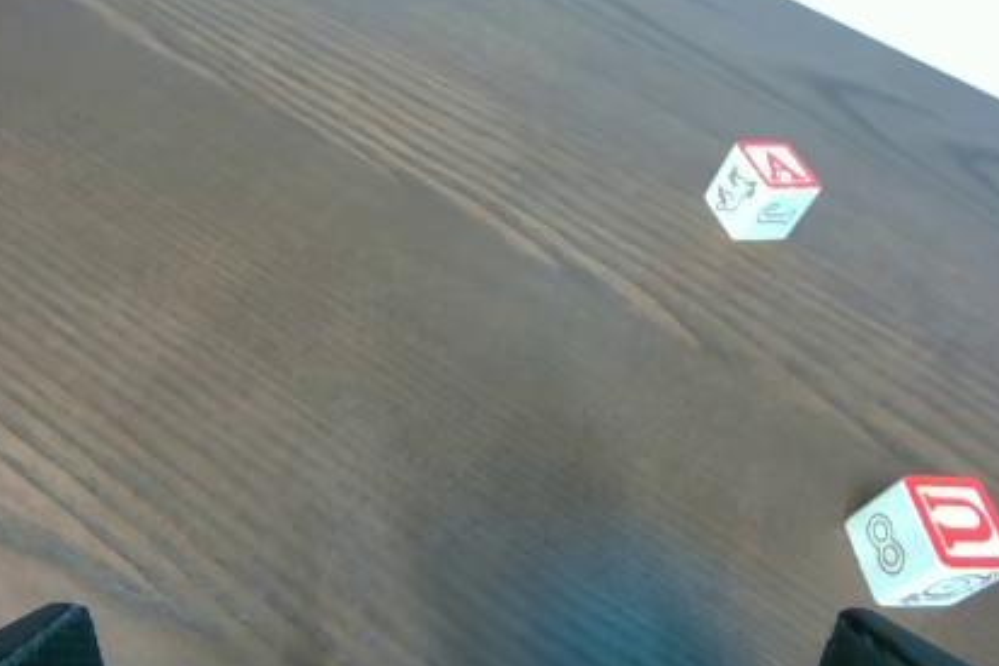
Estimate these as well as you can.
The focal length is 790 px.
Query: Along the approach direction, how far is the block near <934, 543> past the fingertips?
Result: Something like 11.3 cm.
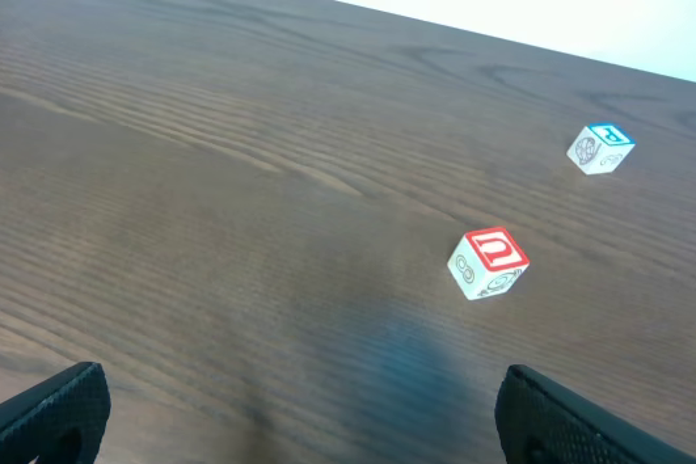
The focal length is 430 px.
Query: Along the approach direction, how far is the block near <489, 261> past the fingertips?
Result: Something like 14.7 cm.
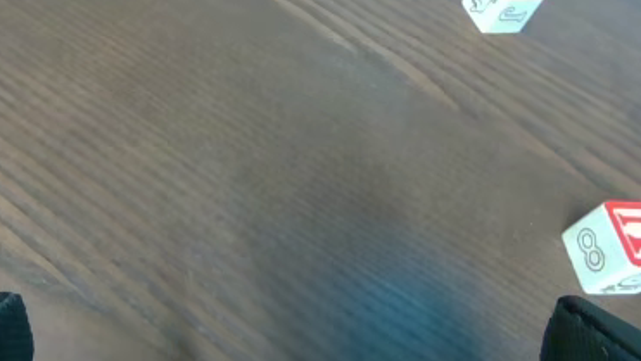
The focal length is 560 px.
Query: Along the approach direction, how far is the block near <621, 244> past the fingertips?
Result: Something like 11.5 cm.
